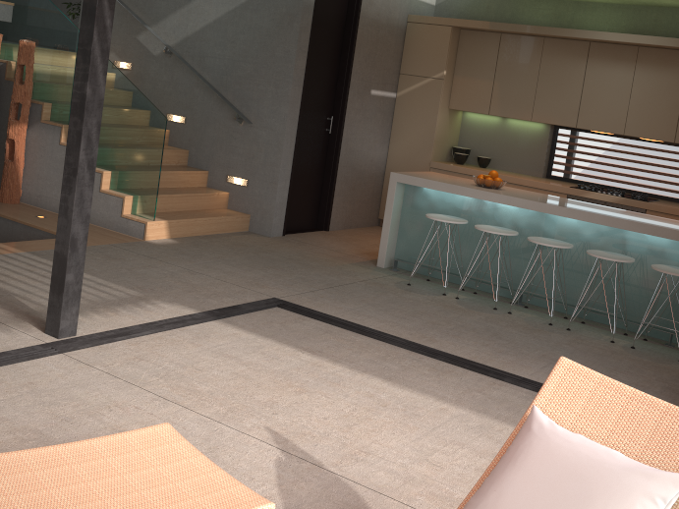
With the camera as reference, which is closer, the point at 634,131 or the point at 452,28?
the point at 634,131

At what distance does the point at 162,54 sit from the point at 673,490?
8134 millimetres

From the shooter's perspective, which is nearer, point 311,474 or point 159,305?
point 311,474

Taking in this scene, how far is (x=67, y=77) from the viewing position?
8.45m

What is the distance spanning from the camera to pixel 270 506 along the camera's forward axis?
289 centimetres

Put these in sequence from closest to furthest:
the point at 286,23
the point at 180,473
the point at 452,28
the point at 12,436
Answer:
the point at 180,473
the point at 12,436
the point at 286,23
the point at 452,28

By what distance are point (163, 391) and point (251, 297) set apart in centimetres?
201

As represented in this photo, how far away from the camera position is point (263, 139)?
8826mm

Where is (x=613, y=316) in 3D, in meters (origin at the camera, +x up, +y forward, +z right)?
(-0.50, 7.00, 2.20)

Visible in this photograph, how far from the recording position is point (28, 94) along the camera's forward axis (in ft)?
27.8

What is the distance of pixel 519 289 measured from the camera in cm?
704

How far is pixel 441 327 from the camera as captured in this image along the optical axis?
637 cm

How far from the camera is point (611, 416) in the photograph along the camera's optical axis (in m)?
2.85

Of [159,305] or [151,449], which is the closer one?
[151,449]

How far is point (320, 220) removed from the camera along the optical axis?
9.70 m

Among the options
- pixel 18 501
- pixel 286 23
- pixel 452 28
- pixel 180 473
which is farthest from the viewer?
pixel 452 28

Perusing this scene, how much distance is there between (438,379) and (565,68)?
522 cm

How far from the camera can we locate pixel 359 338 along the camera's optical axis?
5886 millimetres

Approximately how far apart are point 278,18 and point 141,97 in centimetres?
168

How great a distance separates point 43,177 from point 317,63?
9.84ft

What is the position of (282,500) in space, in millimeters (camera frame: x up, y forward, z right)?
(-966, 3562, -223)

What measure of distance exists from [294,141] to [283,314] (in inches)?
121

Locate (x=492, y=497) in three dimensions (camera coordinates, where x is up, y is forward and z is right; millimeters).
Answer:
(-736, 2725, 469)
